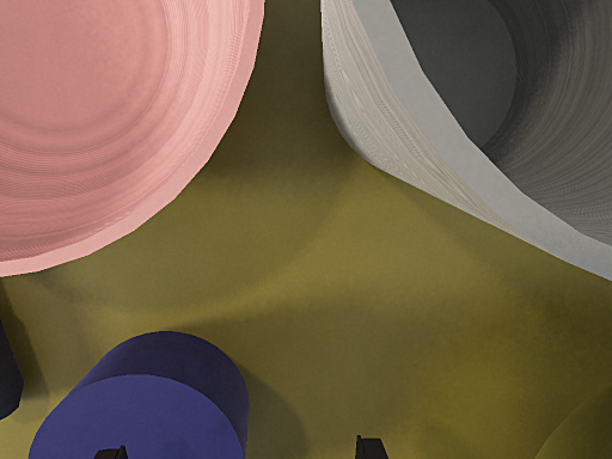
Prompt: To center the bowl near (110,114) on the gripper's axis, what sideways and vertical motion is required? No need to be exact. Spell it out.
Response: Four centimetres left / seven centimetres up.

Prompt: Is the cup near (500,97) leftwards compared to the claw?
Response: Nope.

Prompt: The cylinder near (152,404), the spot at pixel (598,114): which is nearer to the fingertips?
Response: The cylinder near (152,404).

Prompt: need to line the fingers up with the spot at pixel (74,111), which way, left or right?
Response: Left.

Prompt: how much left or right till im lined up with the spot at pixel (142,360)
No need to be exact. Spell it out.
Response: Three centimetres left.

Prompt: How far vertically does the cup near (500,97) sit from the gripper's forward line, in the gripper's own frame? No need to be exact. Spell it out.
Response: Seven centimetres up.

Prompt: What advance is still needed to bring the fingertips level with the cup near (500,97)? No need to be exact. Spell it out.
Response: Seven centimetres.

